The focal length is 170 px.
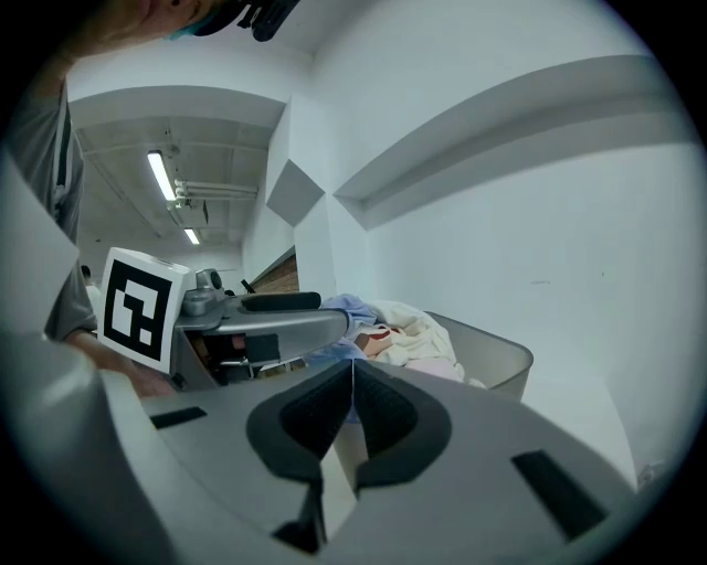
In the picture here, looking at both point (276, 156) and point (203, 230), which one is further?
point (203, 230)

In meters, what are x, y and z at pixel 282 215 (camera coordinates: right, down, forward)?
(-0.397, -0.363, 0.860)

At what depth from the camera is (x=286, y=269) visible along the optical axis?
164.8 centimetres

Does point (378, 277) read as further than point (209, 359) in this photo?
Yes

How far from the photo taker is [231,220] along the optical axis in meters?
3.366

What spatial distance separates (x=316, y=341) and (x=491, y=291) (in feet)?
1.546

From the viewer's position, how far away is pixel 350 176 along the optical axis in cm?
53.2

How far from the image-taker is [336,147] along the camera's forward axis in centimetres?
58.1

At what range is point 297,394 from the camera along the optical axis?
0.064 m

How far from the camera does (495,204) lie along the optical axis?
1.113 feet

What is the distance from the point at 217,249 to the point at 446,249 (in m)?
5.819

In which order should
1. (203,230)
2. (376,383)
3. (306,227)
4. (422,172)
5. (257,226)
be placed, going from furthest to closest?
(203,230) → (257,226) → (306,227) → (422,172) → (376,383)

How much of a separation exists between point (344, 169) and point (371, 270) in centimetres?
41.9

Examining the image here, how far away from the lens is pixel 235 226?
3.714 m

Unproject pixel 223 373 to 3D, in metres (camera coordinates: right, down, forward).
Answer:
(-0.087, 0.062, 0.087)

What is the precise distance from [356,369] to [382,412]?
3.0cm

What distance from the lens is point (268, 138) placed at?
1.612 meters

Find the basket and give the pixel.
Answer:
(497, 356)
